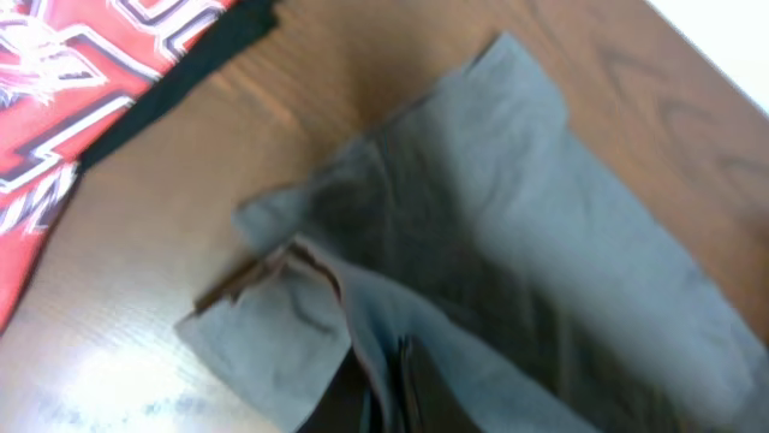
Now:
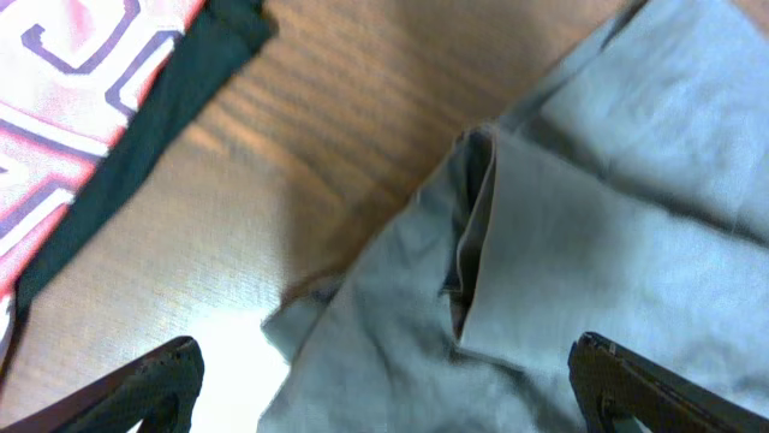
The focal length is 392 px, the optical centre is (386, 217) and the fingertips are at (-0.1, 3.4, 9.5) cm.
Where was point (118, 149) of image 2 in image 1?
[166, 78]
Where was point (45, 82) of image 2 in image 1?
[126, 25]
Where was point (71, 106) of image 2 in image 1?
[140, 43]
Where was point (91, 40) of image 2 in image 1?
[162, 3]
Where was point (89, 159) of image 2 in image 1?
[147, 80]
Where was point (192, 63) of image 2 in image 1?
[224, 33]
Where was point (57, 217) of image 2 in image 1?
[118, 113]
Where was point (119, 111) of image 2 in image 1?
[172, 53]
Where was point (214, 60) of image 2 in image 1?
[238, 34]
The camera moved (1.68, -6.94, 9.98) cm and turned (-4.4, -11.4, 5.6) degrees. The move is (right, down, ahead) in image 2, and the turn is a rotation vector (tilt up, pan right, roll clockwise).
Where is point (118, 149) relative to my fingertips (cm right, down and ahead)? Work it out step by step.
Match in image 1: (166, 78)
Lens distortion: small
Without the rotation = (166, 78) rotated by (4.4, 11.4, -5.6) degrees = (242, 75)
Disparity in x = 242 - 118 = 124 px
Pixels from centre = 242 - 386 = -144 px
Depth = (focal length * move right - pixels from centre * move ahead) / disparity = (392 * 1.68 - (-144) * 9.98) / 124 = (658.56 - (-1437.12)) / 124 = 2095.68 / 124 = 16.9 cm
Right of the camera ~ -11.7 cm
Down from the camera ~ -3.0 cm
From the fingertips = (right, down, depth) - fingertips = (-11.7, -3.0, 16.9) - (-0.1, 3.4, 9.5) = (-11.6, -6.4, 7.4) cm
Would closing now pinch that exact spot? no
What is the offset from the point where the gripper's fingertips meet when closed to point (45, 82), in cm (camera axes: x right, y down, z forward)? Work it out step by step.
Match in image 1: (126, 25)
Lens distortion: small
Without the rotation = (126, 25) rotated by (4.4, 11.4, -5.6) degrees = (202, 31)
Disparity in x = 202 - 45 = 157 px
Pixels from centre = 202 - 386 = -184 px
Depth = (focal length * move right - pixels from centre * move ahead) / disparity = (392 * 1.68 - (-184) * 9.98) / 157 = (658.56 - (-1836.32)) / 157 = 2494.88 / 157 = 15.9 cm
Right of the camera ~ -14.1 cm
Down from the camera ~ -5.6 cm
From the fingertips = (right, down, depth) - fingertips = (-14.1, -5.6, 15.9) - (-0.1, 3.4, 9.5) = (-14.0, -9.0, 6.4) cm
Would closing now pinch that exact spot? no
